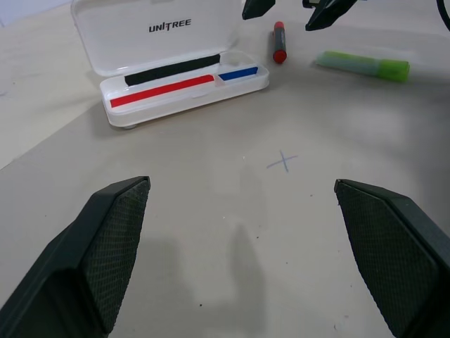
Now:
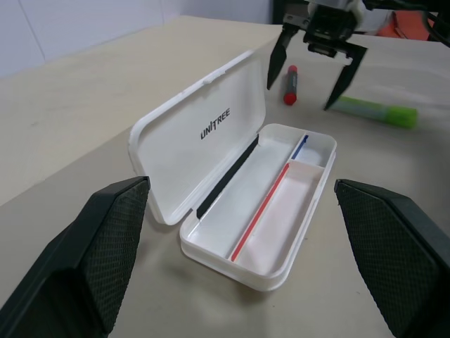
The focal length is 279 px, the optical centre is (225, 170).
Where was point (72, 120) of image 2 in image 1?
[47, 90]
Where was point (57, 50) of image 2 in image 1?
[16, 11]
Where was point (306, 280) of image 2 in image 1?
[314, 235]
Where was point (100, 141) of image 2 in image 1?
[81, 110]
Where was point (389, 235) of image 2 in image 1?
on the gripper
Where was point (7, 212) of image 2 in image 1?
out of view
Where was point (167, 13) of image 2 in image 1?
out of view
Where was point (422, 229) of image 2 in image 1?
on the gripper
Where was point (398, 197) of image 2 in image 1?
on the gripper
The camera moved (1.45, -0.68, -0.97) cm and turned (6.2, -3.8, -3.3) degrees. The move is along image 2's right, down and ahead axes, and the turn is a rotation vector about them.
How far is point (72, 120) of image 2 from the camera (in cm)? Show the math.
Same point in image 1: (47, 90)
Lens distortion: small
With the camera's turn undone = (47, 90) rotated by (-6.2, 3.8, 3.3) degrees = (80, 115)
Shift in x = 80 − 72 = 8 px, too small to triangulate
Depth by eye ≈ 38.0 cm
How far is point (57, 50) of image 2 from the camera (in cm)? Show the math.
Same point in image 1: (16, 11)
Lens distortion: small
With the camera's turn undone = (16, 11) rotated by (-6.2, 3.8, 3.3) degrees = (61, 45)
Shift in y = 45 − 50 = -5 px, too small to triangulate
Depth by eye ≈ 58.4 cm
